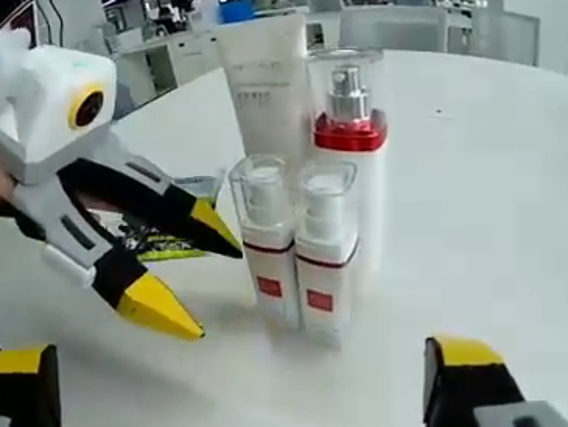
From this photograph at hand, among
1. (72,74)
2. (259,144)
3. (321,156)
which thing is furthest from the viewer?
(259,144)

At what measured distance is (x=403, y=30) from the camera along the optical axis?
3.296ft

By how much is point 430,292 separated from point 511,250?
96mm

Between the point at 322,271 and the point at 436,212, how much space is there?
7.47 inches

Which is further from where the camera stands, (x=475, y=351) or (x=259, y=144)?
(x=259, y=144)

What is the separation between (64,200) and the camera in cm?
15.2

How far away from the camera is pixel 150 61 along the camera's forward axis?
327.9 centimetres

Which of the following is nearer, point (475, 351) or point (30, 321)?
point (475, 351)

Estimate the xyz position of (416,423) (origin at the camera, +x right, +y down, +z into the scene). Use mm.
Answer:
(80, 120, 150)

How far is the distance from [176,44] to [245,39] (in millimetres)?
3082

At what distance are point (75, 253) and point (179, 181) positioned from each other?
0.272m

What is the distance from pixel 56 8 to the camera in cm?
277.1

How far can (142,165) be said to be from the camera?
0.204m

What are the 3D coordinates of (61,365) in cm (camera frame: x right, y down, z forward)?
(-17.2, 12.6, 19.7)

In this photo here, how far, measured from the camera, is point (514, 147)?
14.55 inches

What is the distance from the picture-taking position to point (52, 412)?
0.203 feet

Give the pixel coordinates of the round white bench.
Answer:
[553,218]

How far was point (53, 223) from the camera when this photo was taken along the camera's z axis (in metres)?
0.143
